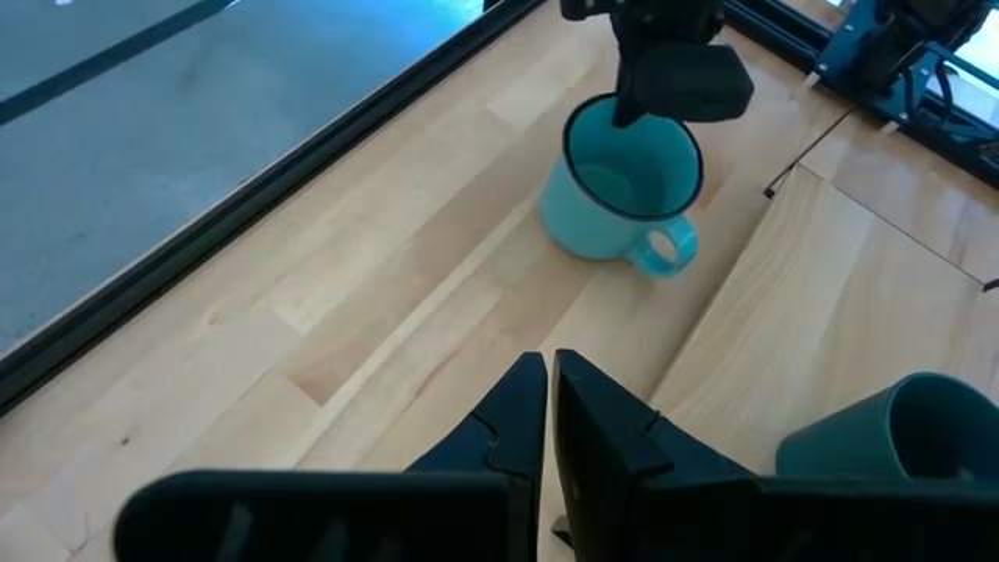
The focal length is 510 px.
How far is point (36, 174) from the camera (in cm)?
128.3
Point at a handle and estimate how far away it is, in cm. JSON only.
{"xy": [678, 228], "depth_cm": 38.2}
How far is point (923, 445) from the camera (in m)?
0.297
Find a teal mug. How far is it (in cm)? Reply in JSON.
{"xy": [626, 178], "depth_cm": 43.8}
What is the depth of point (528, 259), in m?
0.440
